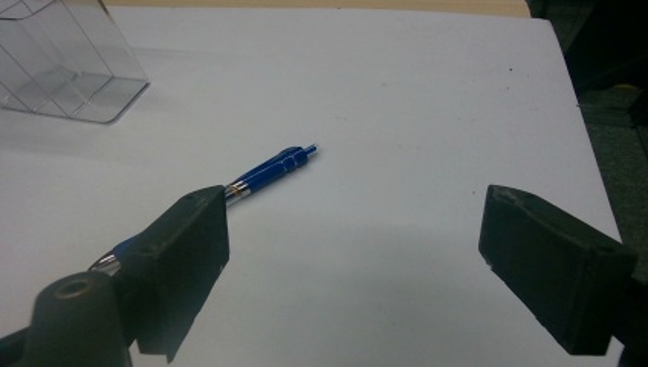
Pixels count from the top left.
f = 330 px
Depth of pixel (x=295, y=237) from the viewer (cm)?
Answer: about 18.9 cm
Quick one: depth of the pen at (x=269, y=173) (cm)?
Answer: about 20.7 cm
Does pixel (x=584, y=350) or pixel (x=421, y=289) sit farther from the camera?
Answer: pixel (x=421, y=289)
